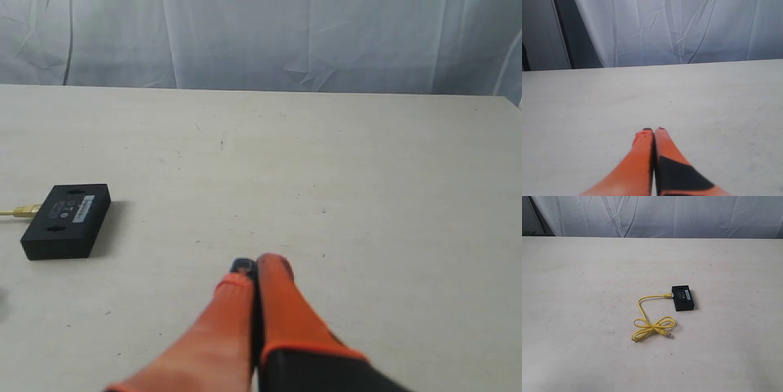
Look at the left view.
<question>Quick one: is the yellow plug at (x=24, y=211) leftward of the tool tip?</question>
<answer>Yes.</answer>
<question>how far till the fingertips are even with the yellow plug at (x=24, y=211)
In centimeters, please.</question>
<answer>25.5 cm.</answer>
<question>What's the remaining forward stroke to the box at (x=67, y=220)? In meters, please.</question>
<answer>0.229 m.</answer>
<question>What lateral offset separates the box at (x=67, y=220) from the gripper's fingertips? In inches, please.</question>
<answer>Left: 6.7 in.</answer>
